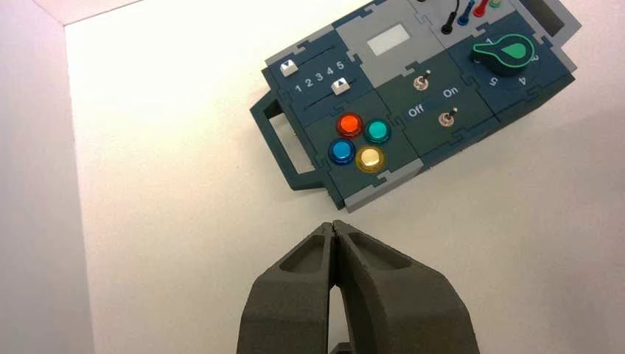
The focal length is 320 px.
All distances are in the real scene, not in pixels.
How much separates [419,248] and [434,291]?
1.211 ft

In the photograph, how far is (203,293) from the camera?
44.5 cm

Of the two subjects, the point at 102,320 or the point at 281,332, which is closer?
the point at 281,332

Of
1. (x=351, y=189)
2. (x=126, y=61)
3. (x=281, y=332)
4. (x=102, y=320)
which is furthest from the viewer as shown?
(x=126, y=61)

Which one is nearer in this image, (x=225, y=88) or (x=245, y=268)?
(x=245, y=268)

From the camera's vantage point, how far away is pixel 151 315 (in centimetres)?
44.8

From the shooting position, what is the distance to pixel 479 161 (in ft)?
1.419

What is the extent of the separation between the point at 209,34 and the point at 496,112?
0.448 m

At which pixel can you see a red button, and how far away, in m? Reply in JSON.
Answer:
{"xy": [349, 125], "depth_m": 0.368}

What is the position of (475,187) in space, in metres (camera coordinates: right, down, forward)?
(0.219, 0.013, 0.427)

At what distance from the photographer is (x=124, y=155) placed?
0.504 m

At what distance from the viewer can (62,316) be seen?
420mm

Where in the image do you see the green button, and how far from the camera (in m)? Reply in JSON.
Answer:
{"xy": [378, 131], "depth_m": 0.362}

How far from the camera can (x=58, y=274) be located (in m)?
0.431

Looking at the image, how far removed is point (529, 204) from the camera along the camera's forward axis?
0.414 m

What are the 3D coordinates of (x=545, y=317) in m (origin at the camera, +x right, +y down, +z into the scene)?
(0.286, 0.171, 0.387)

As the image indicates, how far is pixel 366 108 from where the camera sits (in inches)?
14.88

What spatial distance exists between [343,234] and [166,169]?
0.441m

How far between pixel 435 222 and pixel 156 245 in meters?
0.397
